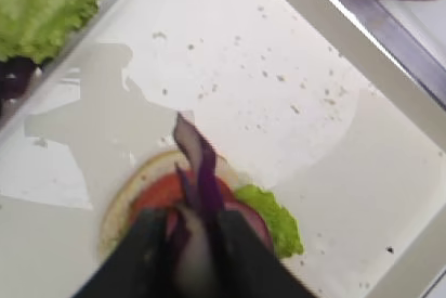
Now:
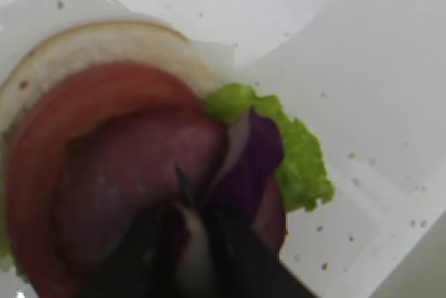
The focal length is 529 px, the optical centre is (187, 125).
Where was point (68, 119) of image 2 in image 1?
[167, 196]
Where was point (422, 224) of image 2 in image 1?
[366, 286]
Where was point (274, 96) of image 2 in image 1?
[271, 194]
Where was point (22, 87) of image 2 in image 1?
[144, 179]
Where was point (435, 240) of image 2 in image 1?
[374, 296]
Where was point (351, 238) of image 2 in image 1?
[320, 290]
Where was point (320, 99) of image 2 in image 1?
[300, 199]
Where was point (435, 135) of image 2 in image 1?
[371, 228]
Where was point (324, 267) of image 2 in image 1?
out of view
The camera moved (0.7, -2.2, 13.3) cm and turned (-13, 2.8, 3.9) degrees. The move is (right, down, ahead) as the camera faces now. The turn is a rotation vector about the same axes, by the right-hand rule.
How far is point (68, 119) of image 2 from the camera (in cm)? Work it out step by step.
Same point in image 1: (167, 196)
Lens distortion: small
Without the rotation = (167, 196) rotated by (13, -2.8, -3.9) degrees = (142, 78)
Disparity in x = 142 - 68 = 74 px
Pixels from centre = 142 - 187 = -45 px
Depth = (focal length × move right - pixels from centre × move ahead) / disparity = (529 × 0.7 - (-45) × 13.3) / 74 = (370.3 - (-598.5)) / 74 = 968.8 / 74 = 13.1 cm
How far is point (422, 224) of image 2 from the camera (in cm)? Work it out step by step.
Same point in image 1: (366, 286)
Lens distortion: small
Without the rotation = (366, 286) rotated by (13, -2.8, -3.9) degrees = (337, 149)
Disparity in x = 337 - 422 = -85 px
Pixels from centre = 337 - 187 = 150 px
Depth = (focal length × move right - pixels from centre × move ahead) / disparity = (529 × 0.7 - 150 × 13.3) / (-85) = (370.3 - 1995) / (-85) = -1624.7 / (-85) = 19.1 cm
